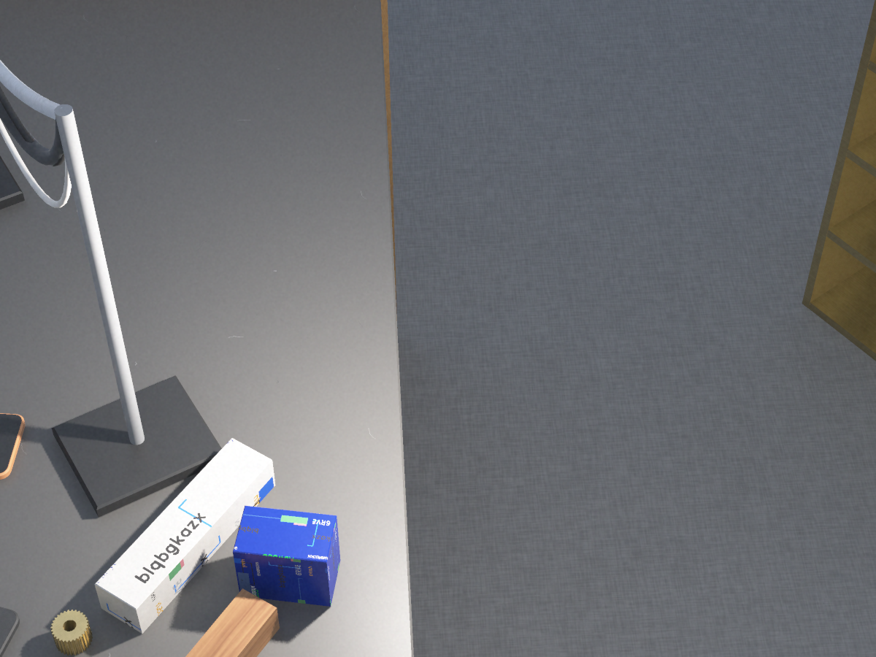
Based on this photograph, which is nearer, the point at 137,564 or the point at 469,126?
the point at 137,564

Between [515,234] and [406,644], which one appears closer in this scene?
[406,644]

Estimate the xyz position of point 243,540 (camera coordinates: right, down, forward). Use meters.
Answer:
(-0.163, 0.178, 1.379)

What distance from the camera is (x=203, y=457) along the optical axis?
1505 millimetres

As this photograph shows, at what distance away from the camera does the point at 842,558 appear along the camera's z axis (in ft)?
7.834

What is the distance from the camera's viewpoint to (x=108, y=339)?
1408 mm

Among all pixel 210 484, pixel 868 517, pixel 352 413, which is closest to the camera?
pixel 210 484

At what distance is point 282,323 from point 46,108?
1.438ft

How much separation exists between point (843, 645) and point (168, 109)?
1.191 meters

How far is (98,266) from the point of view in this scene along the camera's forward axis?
1338mm

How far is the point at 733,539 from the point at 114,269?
1116 millimetres

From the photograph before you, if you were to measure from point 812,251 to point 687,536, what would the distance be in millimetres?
646

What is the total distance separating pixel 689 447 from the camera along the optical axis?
252.3 centimetres

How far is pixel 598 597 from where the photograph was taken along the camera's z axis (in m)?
2.344

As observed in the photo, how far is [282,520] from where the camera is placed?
4.569ft

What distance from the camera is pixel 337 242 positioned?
1.710 metres

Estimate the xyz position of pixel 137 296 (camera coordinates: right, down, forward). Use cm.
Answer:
(-30.3, -3.2, 166.0)
